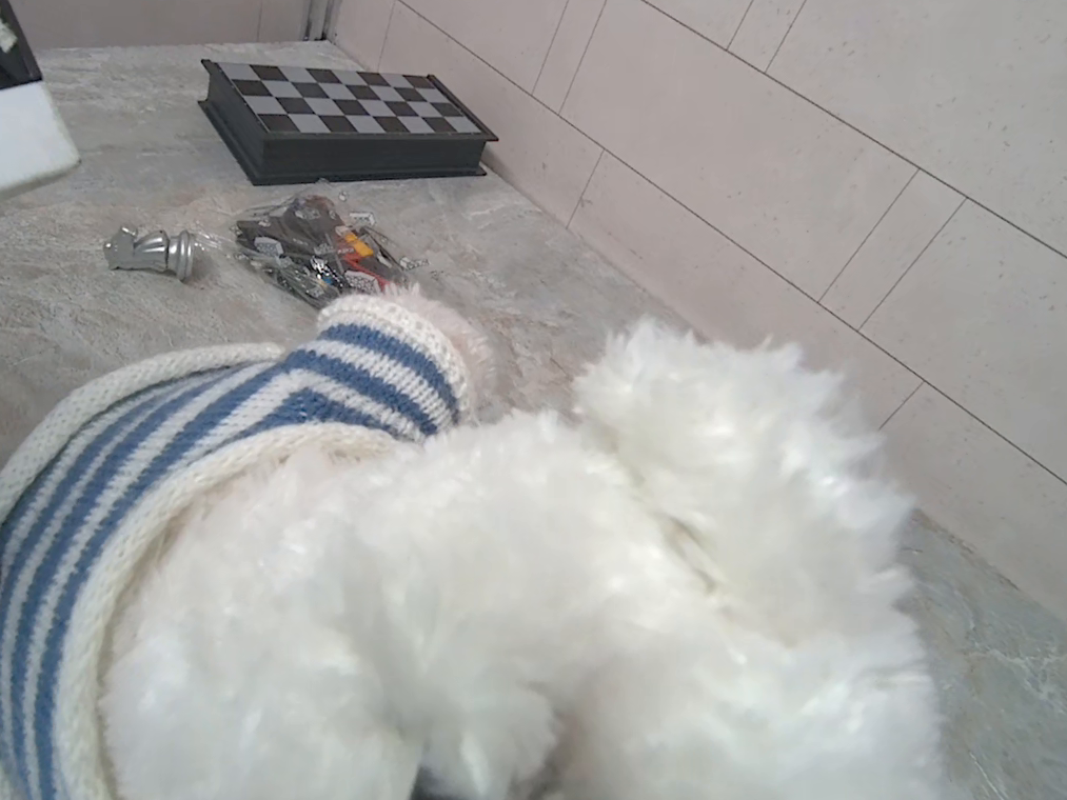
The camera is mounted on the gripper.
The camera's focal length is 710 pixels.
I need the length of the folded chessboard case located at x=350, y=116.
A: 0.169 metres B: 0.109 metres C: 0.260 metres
C: 0.260 metres
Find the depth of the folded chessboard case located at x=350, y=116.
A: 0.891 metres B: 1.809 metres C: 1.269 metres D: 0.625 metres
D: 0.625 metres
